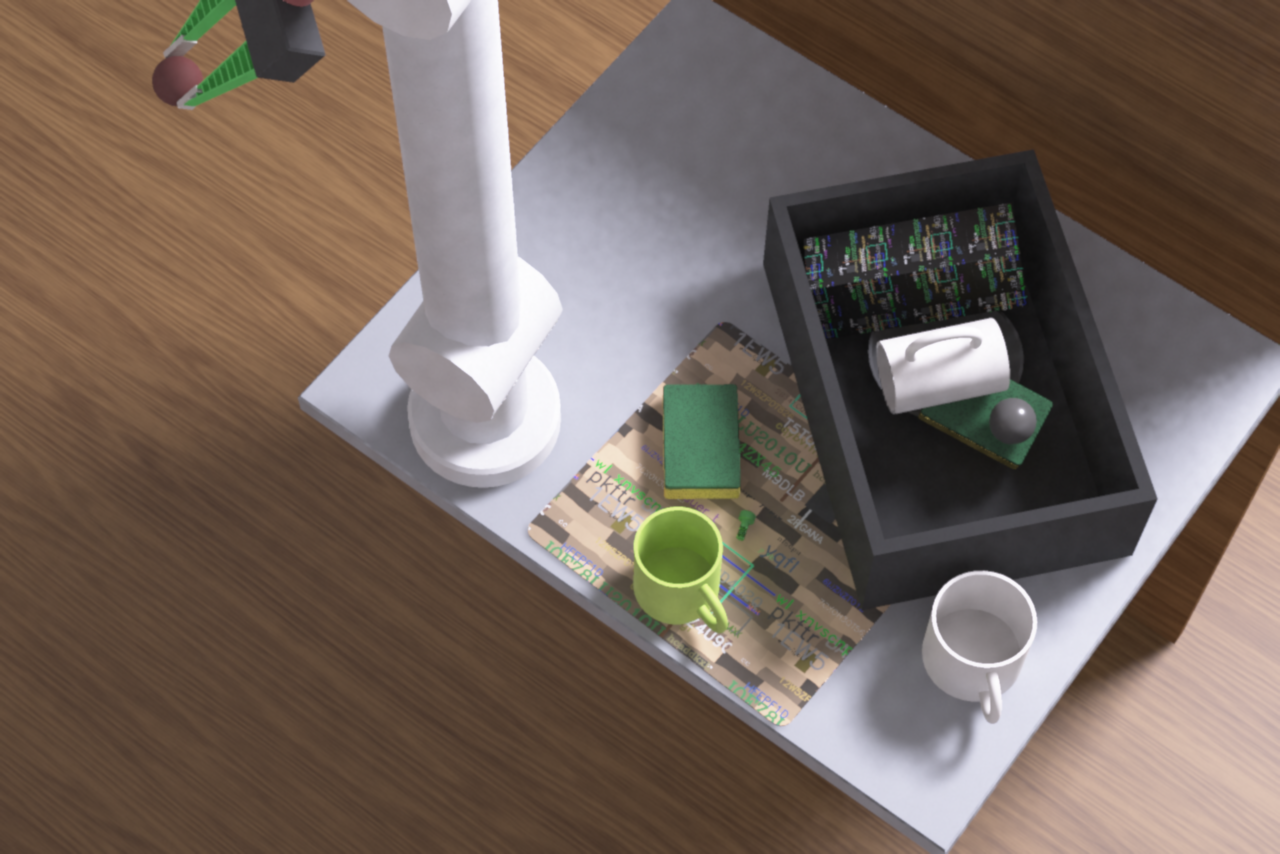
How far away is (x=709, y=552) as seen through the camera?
2.219 metres

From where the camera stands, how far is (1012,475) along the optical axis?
2285 millimetres

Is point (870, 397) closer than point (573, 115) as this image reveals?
Yes

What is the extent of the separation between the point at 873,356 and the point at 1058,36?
0.360m

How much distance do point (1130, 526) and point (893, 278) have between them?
1.036ft

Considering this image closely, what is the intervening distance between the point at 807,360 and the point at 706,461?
0.133 m

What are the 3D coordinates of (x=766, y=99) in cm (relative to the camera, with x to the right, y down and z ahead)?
(13.0, -33.6, 248.9)

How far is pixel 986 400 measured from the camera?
2.241 meters

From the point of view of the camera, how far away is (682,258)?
94.48 inches

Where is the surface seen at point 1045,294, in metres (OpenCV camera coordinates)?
(0.388, -0.127, 2.323)

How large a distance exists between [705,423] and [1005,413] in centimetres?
28.2

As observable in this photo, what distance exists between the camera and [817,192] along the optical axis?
2.291m

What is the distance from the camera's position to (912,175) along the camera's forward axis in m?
2.301

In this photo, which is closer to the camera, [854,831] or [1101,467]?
[1101,467]

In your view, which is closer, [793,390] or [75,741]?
[793,390]

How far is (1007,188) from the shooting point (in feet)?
7.689

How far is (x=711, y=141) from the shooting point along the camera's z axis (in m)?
2.465

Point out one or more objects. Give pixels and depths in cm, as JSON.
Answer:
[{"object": "mug", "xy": [679, 568], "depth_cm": 223.6}, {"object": "bolt", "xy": [745, 523], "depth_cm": 225.0}]
